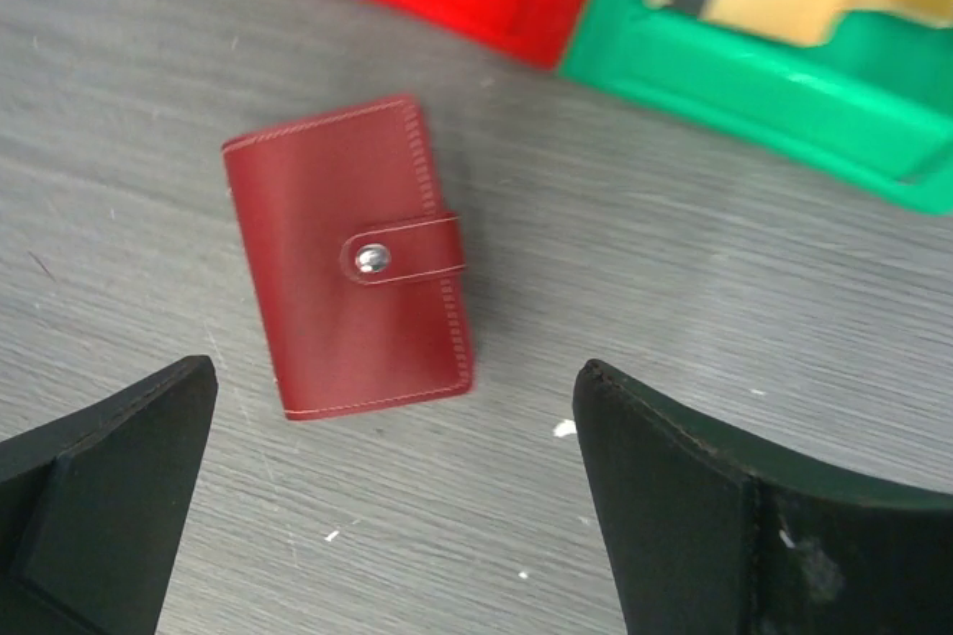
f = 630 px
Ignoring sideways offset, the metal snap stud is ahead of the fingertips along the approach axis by 62mm.
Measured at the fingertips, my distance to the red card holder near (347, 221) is 78mm.
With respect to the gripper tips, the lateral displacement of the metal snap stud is 7mm to the left.
